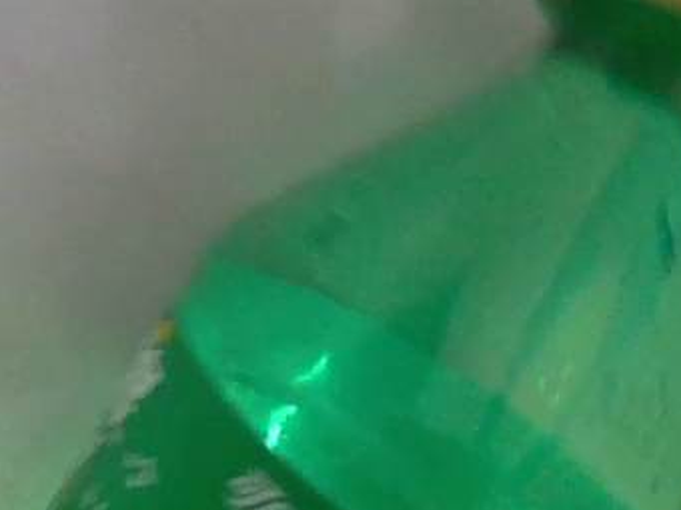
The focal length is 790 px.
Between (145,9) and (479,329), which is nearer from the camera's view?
(479,329)

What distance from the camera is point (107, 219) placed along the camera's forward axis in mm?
104

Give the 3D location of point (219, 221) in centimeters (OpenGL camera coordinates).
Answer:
(-1.6, 0.5, -10.6)

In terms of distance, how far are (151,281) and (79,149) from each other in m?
0.02

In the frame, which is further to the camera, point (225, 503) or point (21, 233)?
point (21, 233)

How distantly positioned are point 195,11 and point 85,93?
18 millimetres

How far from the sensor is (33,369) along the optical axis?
0.11 metres

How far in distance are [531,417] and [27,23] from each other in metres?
0.07

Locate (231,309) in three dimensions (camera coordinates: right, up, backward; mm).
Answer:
(-11, -5, -76)

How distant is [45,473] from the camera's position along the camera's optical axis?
0.11 meters

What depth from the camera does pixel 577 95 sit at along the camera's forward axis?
0.293 feet

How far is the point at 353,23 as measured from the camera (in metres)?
0.10

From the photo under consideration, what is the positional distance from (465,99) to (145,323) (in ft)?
0.17

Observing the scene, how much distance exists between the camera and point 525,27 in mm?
104

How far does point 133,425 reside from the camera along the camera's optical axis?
0.252ft

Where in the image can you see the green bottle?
(479, 405)

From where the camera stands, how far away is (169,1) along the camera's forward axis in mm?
97

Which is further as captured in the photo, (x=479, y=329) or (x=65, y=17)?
(x=65, y=17)
